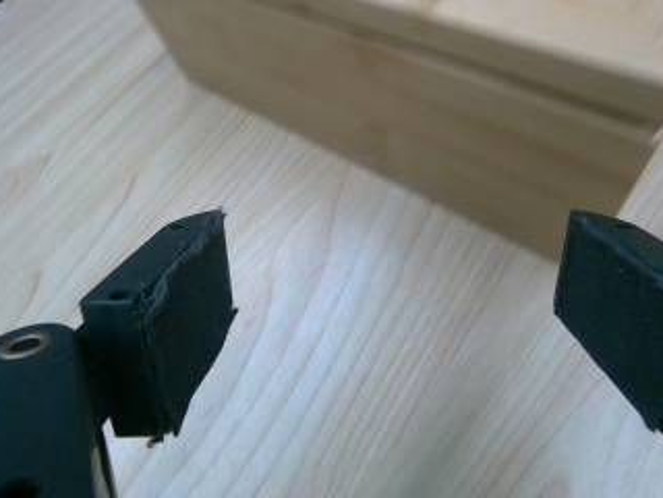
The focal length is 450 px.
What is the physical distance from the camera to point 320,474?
151 mm

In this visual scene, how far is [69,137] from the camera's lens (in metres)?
0.27

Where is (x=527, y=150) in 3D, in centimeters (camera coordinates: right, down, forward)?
(5.6, -2.8, 12.4)

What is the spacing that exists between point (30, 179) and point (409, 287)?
0.22m

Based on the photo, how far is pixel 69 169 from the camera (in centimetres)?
25.2

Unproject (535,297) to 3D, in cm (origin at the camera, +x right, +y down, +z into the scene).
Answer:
(7.4, 1.8, 15.9)

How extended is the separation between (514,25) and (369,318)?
109mm

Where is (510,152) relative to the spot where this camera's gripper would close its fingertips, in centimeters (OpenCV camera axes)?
(3.5, -3.1, 1.9)

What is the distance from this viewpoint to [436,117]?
0.14 m

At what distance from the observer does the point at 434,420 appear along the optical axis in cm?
14.9

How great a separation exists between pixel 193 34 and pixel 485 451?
0.684ft

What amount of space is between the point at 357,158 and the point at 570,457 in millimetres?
139

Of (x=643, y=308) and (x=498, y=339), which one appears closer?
(x=643, y=308)

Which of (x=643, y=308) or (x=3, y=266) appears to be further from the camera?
(x=3, y=266)

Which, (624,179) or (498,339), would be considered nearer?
(624,179)

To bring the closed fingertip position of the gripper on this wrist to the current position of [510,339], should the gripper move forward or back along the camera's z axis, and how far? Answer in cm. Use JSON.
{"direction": "forward", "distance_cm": 4.4}

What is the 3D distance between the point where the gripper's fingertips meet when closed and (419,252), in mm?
70

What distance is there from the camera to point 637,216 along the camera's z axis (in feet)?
0.53

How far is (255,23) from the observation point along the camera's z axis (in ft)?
0.55

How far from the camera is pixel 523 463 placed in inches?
5.38

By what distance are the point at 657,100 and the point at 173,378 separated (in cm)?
10.7

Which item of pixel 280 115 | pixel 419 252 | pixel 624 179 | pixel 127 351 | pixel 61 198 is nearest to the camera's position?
pixel 127 351

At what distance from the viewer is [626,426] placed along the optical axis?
0.438ft

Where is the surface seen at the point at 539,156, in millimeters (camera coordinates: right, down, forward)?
(59, -26, 123)

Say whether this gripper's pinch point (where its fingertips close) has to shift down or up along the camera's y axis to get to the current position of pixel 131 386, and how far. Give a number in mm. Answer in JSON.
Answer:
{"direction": "down", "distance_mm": 20}

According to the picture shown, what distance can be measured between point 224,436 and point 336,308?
61 mm

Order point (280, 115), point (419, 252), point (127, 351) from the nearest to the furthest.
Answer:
point (127, 351)
point (419, 252)
point (280, 115)
